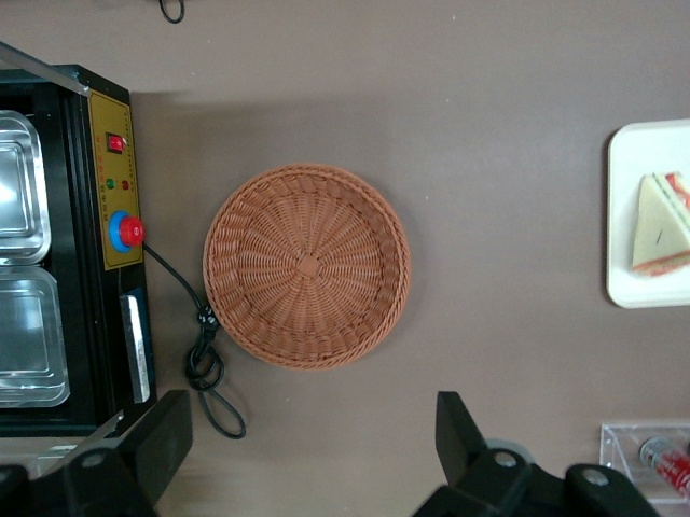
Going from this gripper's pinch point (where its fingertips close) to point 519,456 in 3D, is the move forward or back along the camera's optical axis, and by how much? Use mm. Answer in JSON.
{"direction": "back", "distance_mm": 59}

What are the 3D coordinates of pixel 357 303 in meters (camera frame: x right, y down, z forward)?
(0.014, 0.059, 0.632)

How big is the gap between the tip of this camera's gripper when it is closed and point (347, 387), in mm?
522

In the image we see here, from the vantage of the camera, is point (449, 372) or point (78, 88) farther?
point (449, 372)

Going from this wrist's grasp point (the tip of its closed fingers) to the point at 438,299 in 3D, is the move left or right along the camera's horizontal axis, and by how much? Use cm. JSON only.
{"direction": "right", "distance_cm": 15.0}

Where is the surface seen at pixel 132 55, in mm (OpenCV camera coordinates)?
(-319, -308, 613)

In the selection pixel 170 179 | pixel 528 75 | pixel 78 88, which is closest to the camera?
pixel 78 88

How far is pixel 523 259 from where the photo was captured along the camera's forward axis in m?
0.627

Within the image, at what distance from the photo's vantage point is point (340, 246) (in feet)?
2.027

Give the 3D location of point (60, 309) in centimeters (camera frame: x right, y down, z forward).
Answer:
(-36.2, 5.8, 52.4)

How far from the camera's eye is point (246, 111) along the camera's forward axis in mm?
617

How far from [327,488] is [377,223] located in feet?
1.467

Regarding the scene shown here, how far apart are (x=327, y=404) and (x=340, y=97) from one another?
0.473 meters

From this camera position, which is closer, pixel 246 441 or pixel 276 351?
pixel 276 351

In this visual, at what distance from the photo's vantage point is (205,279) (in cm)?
59.4

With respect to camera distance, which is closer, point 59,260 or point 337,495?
point 59,260

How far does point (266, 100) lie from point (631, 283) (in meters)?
0.606

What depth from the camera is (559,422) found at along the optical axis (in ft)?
2.156

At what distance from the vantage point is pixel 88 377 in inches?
20.99

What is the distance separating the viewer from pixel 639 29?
22.79 inches

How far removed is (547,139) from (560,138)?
0.018 meters

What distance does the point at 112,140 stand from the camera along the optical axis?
21.96 inches

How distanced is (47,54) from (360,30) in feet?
1.523

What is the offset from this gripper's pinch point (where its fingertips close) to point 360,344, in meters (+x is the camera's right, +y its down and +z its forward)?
(0.030, 0.062, 0.436)

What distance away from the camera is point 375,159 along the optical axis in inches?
24.30

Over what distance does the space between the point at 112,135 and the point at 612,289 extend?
2.453ft

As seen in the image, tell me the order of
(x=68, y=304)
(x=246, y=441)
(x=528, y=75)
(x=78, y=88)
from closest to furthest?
1. (x=78, y=88)
2. (x=68, y=304)
3. (x=528, y=75)
4. (x=246, y=441)
